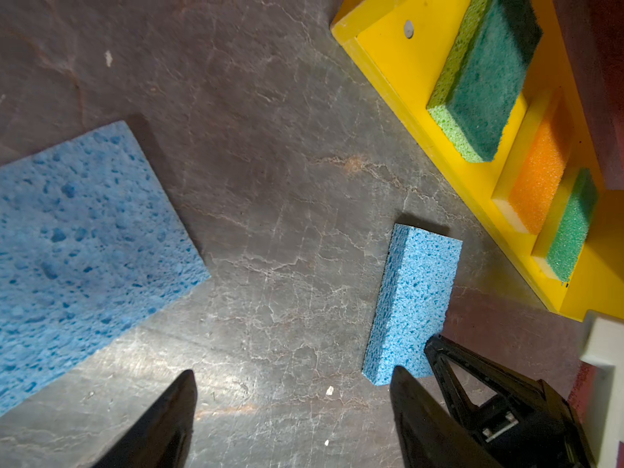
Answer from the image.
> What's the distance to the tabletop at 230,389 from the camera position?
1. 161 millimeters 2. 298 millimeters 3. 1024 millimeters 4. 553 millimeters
1. 161 millimeters
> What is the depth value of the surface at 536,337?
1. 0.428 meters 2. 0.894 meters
1. 0.428 meters
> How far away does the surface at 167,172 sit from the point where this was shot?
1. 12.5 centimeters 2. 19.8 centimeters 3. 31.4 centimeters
1. 12.5 centimeters
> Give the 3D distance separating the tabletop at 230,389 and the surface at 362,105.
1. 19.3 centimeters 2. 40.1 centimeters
1. 19.3 centimeters
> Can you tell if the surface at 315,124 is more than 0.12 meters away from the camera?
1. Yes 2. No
1. Yes
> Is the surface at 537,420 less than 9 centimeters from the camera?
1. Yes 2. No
2. No
